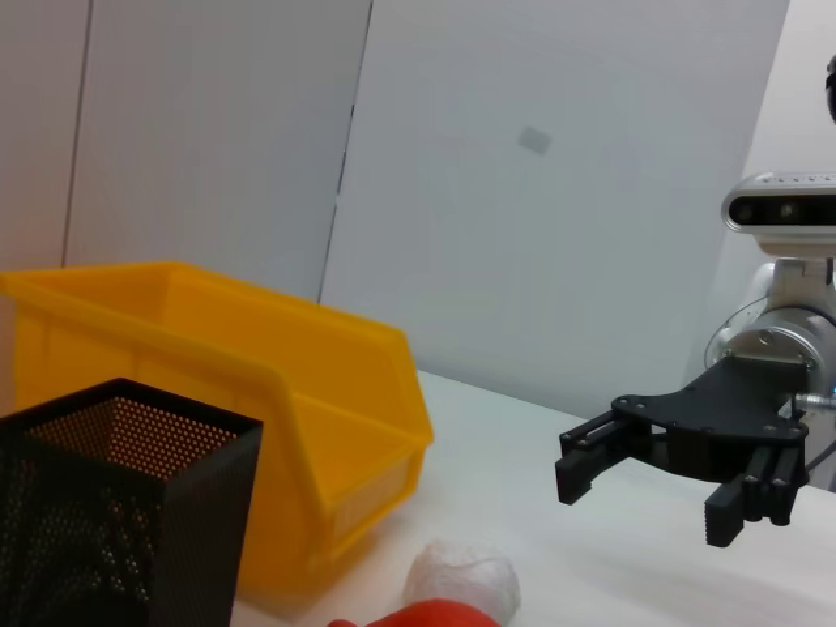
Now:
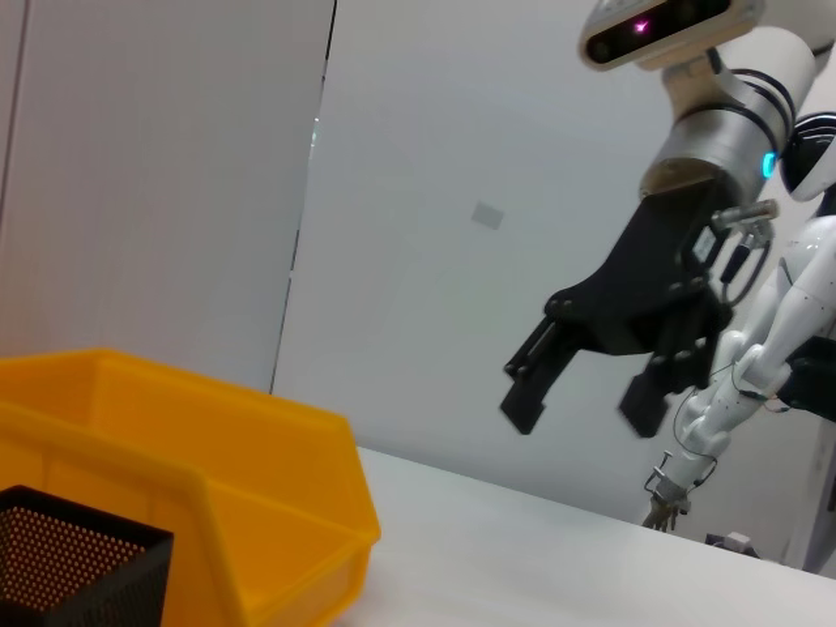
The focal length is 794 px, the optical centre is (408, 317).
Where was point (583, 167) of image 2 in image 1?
[632, 91]
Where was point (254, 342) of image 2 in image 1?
[302, 262]
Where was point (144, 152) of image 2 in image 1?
[205, 70]
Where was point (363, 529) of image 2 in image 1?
[418, 433]
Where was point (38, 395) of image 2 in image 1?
[116, 302]
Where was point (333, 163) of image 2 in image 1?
[381, 85]
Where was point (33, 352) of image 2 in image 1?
[107, 262]
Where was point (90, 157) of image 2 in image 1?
[157, 75]
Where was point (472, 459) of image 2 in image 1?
[510, 379]
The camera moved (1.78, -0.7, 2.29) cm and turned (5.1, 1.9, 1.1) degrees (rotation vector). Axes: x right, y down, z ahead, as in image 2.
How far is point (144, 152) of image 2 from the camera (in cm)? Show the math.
Match in image 1: (205, 70)
Lens distortion: small
Without the rotation = (205, 70) rotated by (-5.1, -1.9, -1.1) degrees = (178, 148)
Disparity in x = 178 - 144 = 34 px
Pixels from centre = 178 - 408 = -230 px
Depth = (focal length * move right - pixels from centre * move ahead) / disparity = (794 * 1.78 - (-230) * 2.29) / 34 = (1413.32 - (-526.7)) / 34 = 1940.02 / 34 = 57.1 cm
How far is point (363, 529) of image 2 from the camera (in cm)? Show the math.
Match in image 1: (418, 433)
Lens distortion: small
Without the rotation = (418, 433) rotated by (-5.1, -1.9, -1.1) degrees = (395, 506)
Disparity in x = 395 - 363 = 32 px
Pixels from centre = 395 - 408 = -13 px
Depth = (focal length * move right - pixels from centre * move ahead) / disparity = (794 * 1.78 - (-13) * 2.29) / 32 = (1413.32 - (-29.77)) / 32 = 1443.09 / 32 = 45.1 cm
